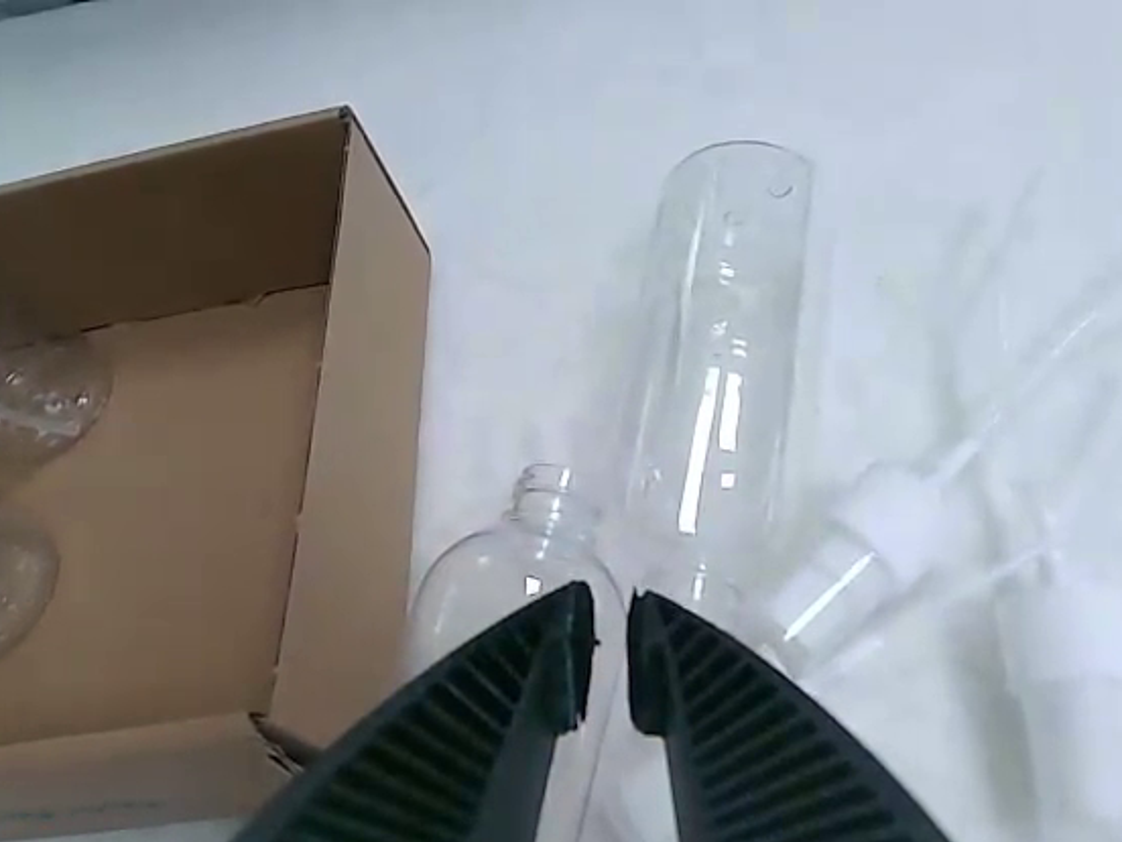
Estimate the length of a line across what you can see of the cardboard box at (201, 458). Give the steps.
True size ≈ 15.5 cm
Edge pixels: (201, 141), (201, 816)
Size in pixels = 816 − 141 = 675 px
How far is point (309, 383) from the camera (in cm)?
24.9
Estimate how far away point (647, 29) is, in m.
0.301
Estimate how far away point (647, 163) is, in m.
0.271
